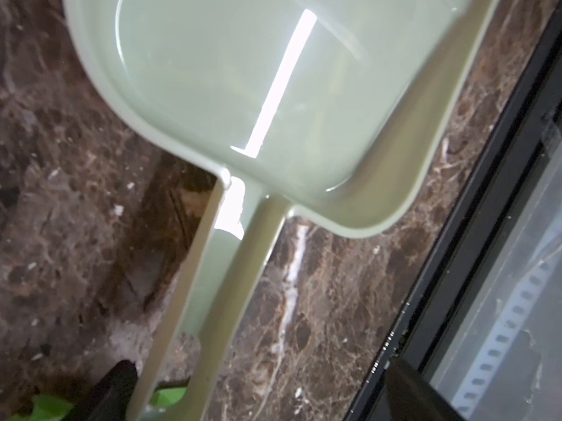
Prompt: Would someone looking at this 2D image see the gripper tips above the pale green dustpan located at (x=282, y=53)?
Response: no

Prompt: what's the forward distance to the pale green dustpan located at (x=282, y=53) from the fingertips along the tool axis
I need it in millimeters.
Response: 53 millimeters

